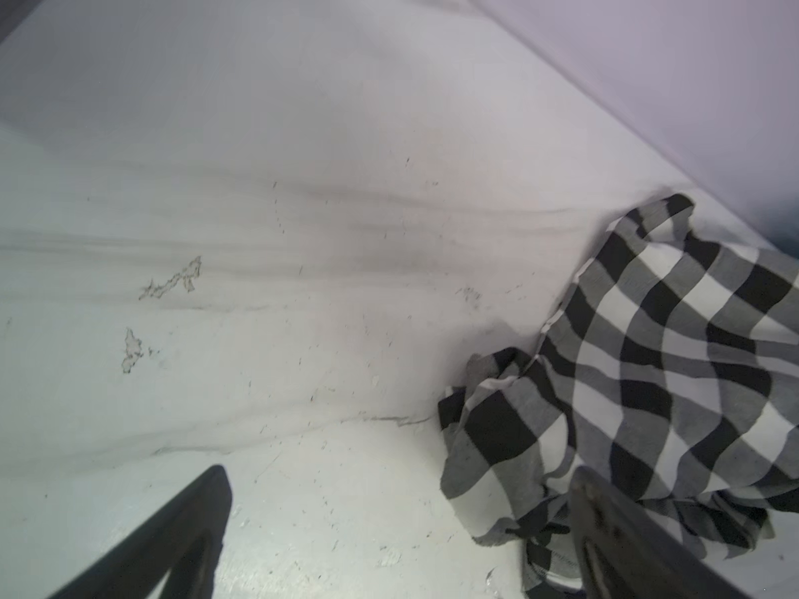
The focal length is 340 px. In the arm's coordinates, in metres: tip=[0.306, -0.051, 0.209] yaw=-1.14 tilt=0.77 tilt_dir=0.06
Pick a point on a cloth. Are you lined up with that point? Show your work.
Cloth: at (705, 377)
Where the gripper would land if it went straight down: (321, 420)
Offset right in the image ≈ 0.359 m
Offset up in the image ≈ 0.030 m
Image right, in the arm's axes = (cos(yaw), sin(yaw)) = (cos(-1.14), sin(-1.14)) = (0.418, -0.909)
Image up, in the arm's axes = (-sin(yaw), cos(yaw)) = (0.909, 0.418)
Move = offset right × image right + offset up × image up = 0.359 × (0.418, -0.909) + 0.030 × (0.909, 0.418) = (0.177, -0.314) m
Target = tip + move = (0.306, -0.051) + (0.177, -0.314) = (0.483, -0.365) m
Length of the move = √(0.177² + (-0.314)²) = 0.360 m
Lined up (within 0.02 m)? 0.360 ≥ 0.02, so no
